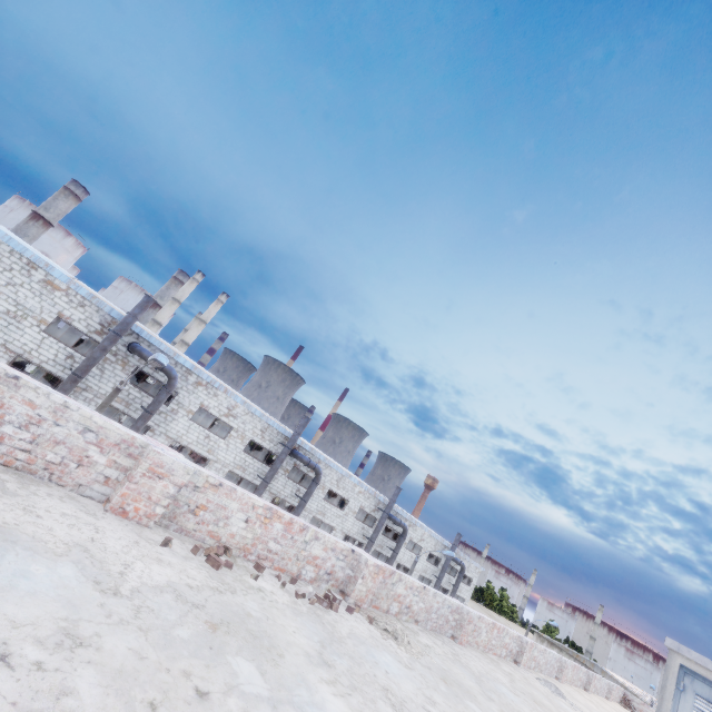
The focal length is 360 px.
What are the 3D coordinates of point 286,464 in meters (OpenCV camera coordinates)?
(-5.45, 8.51, 27.92)

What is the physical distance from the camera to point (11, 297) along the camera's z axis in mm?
17531

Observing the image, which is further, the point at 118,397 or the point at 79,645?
the point at 118,397

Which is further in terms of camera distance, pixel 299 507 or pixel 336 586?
pixel 299 507

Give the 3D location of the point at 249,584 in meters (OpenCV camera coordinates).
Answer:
(-1.36, 2.92, 4.55)

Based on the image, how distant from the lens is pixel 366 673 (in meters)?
4.17

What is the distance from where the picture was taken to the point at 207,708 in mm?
2285

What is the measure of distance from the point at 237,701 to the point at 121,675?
85 cm

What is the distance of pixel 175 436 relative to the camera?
22.7 m

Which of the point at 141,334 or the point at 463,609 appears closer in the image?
the point at 463,609

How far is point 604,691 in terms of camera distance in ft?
60.7

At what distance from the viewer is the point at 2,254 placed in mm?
17219

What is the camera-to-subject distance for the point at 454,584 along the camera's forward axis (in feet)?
140

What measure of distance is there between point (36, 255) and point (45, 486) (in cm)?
2003

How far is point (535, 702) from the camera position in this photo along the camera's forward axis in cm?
805

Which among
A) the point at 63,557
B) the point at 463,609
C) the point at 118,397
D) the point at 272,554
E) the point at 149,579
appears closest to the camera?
the point at 63,557

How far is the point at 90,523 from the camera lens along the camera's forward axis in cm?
358

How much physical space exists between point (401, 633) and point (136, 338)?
20956 mm

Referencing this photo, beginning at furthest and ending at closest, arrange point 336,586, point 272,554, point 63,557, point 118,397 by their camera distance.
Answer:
1. point 118,397
2. point 336,586
3. point 272,554
4. point 63,557

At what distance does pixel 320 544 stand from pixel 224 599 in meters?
2.63

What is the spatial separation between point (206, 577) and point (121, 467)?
1626 mm

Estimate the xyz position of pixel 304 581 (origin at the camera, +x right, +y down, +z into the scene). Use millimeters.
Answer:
(-878, 3824, 6043)

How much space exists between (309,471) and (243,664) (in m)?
27.5
